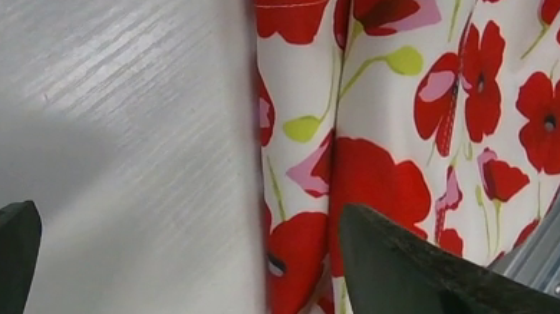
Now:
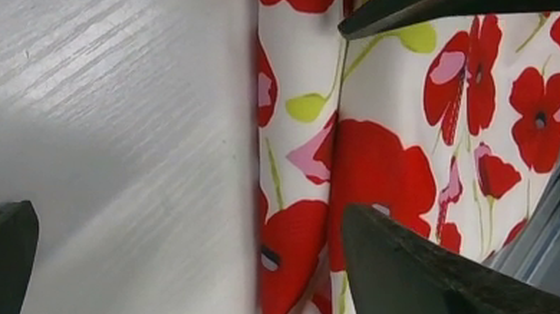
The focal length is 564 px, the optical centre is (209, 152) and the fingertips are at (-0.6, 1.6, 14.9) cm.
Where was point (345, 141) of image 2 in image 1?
[341, 157]
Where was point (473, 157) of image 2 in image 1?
[476, 163]
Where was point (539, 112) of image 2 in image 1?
[548, 115]
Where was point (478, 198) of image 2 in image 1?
[483, 202]
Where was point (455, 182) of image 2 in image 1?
[454, 190]
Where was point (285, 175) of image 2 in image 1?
[285, 190]
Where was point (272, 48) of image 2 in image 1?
[269, 76]
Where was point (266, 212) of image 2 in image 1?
[270, 224]
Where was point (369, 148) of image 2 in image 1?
[363, 164]
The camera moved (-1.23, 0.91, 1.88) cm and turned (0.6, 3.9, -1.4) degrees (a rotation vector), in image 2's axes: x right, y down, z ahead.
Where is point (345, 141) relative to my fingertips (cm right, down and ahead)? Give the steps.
In image 1: (341, 157)
Lens distortion: small
Corrected for the turn = (341, 157) rotated by (-0.6, -3.9, 1.4) degrees = (301, 166)
Disparity in x = 301 - 345 = -44 px
Pixels from centre = 301 - 209 = 92 px
Depth = (focal length · move right - pixels from centre · move ahead) / disparity = (564 · (-1.23) - 92 · 1.88) / (-44) = (-693.72 - 172.96) / (-44) = -866.68 / (-44) = 19.7 cm
Right of the camera = (x - centre x) · depth / focal length = (345 - 209) · 19.7 / 564 = 4.8 cm
Down from the camera = (y - centre y) · depth / focal length = (141 - 152) · 19.7 / 564 = -0.4 cm
Offset = (right, down, depth) - fingertips = (4.8, -0.4, 19.7) - (-0.6, 1.6, 14.9) = (5.4, -2.0, 4.8) cm
Between the fingers? no
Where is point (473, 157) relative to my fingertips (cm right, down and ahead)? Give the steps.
In image 1: (476, 163)
Lens distortion: small
Corrected for the turn = (476, 163) rotated by (-0.6, -3.9, 1.4) degrees = (430, 174)
Disparity in x = 430 - 473 = -43 px
Pixels from centre = 430 - 209 = 221 px
Depth = (focal length · move right - pixels from centre · move ahead) / disparity = (564 · (-1.23) - 221 · 1.88) / (-43) = (-693.72 - 415.48) / (-43) = -1109.2 / (-43) = 25.8 cm
Right of the camera = (x - centre x) · depth / focal length = (473 - 209) · 25.8 / 564 = 12.1 cm
Down from the camera = (y - centre y) · depth / focal length = (157 - 152) · 25.8 / 564 = 0.2 cm
Offset = (right, down, depth) - fingertips = (12.1, 0.2, 25.8) - (-0.6, 1.6, 14.9) = (12.7, -1.4, 10.9) cm
Between the fingers? no
